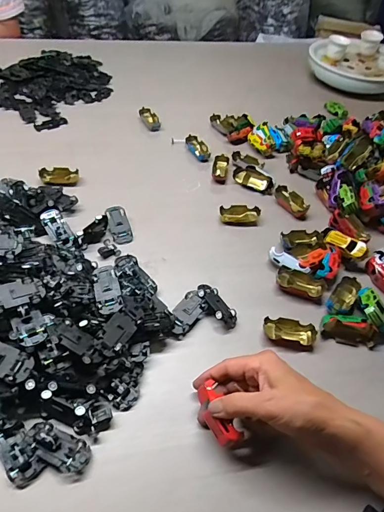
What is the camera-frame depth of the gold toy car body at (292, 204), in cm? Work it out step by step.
Edge pixels: (274, 188), (307, 214)
True span across the view ≈ 6.9 cm
Span in pixels = √((307 - 274)² + (214 - 188)²) = 42 px
Focal length ≈ 370 px
Distance = focal length × true span / span in pixels = 370 × 6.9 / 42 = 60.8 cm
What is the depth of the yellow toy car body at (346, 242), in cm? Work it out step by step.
Edge pixels: (324, 236), (366, 254)
True span across the view ≈ 6.7 cm
Span in pixels = √((366 - 324)² + (254 - 236)²) = 46 px
Distance = focal length × true span / span in pixels = 370 × 6.7 / 46 = 53.9 cm
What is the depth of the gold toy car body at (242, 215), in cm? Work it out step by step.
Edge pixels: (219, 215), (260, 215)
True span across the view ≈ 6.7 cm
Span in pixels = 260 - 219 = 41 px
Distance = focal length × true span / span in pixels = 370 × 6.7 / 41 = 60.5 cm
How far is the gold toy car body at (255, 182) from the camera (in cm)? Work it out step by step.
Edge pixels: (233, 171), (273, 187)
True span across the view ≈ 7.7 cm
Span in pixels = √((273 - 233)² + (187 - 171)²) = 43 px
Distance = focal length × true span / span in pixels = 370 × 7.7 / 43 = 66.3 cm
